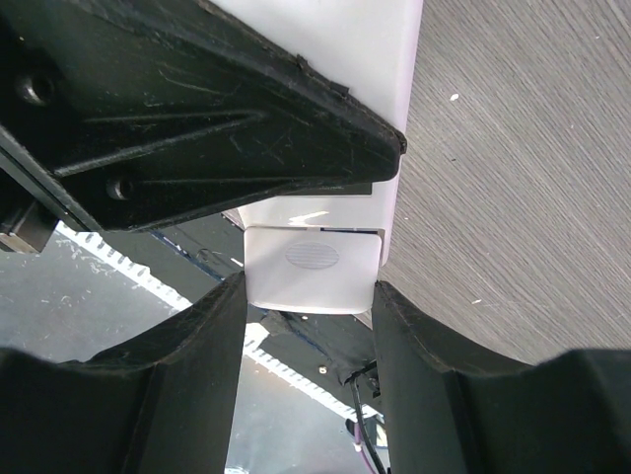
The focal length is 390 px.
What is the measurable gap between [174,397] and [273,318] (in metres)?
0.323

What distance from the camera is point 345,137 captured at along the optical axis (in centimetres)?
8.8

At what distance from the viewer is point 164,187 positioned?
0.103 m

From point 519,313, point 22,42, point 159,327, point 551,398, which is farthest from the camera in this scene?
point 519,313

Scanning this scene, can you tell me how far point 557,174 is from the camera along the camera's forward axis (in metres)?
0.274

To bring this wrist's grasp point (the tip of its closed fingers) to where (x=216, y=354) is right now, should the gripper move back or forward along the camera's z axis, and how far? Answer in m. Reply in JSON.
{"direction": "back", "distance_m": 0.056}

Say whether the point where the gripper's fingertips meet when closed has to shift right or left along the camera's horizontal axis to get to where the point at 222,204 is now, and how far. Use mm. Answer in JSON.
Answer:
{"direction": "left", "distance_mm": 22}

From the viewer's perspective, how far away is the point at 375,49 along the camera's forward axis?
8.0 cm

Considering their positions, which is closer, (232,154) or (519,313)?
(232,154)

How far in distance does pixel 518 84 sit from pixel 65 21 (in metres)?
0.254

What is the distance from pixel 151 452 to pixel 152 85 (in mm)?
68

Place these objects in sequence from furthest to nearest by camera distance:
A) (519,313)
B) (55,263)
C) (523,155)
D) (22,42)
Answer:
(55,263) → (519,313) → (523,155) → (22,42)

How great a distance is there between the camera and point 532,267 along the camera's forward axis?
321 millimetres

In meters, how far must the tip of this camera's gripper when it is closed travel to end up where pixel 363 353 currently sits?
0.280

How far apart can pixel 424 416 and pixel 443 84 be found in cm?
23.0

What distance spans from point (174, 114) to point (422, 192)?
237 millimetres

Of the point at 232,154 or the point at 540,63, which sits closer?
the point at 232,154

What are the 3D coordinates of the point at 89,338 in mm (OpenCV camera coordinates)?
(-258, 115, 434)

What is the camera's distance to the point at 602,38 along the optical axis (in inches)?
8.87

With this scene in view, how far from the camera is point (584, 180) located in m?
0.275

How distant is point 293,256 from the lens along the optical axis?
0.470ft

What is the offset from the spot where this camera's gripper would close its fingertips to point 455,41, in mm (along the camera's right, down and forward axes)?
(88, -137, 85)

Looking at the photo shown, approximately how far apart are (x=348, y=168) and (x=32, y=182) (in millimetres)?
71

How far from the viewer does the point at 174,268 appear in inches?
14.27

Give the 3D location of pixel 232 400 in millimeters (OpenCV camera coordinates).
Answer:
(-25, 48, 113)

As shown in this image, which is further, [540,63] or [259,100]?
[540,63]

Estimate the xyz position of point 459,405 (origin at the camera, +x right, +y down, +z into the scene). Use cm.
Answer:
(2.0, 2.4, 5.5)
